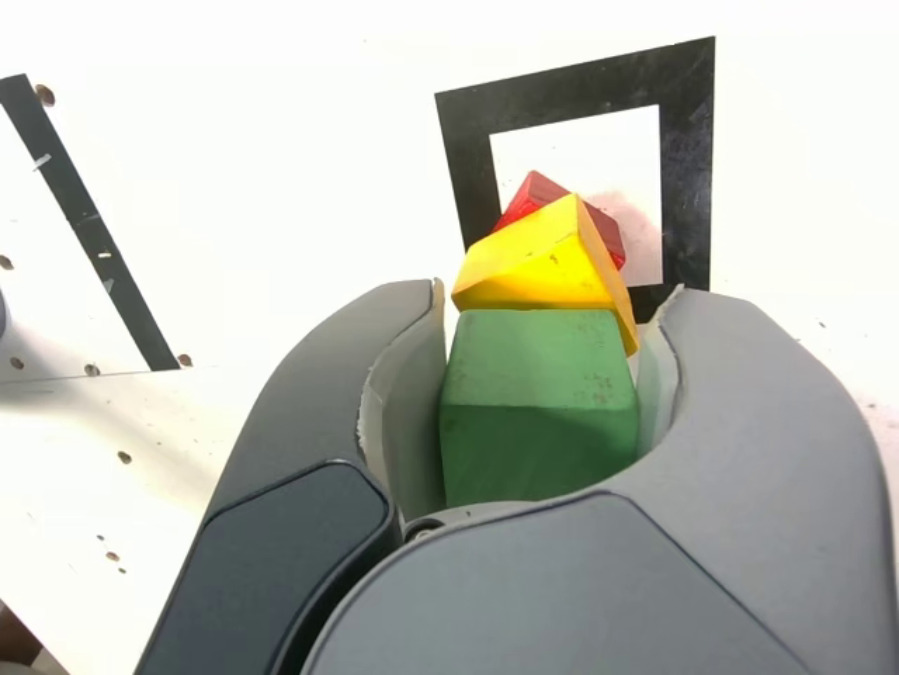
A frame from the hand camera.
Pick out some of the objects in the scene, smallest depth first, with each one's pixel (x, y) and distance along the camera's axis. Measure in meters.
- yellow block: [555, 256], 0.143 m
- red block: [537, 190], 0.195 m

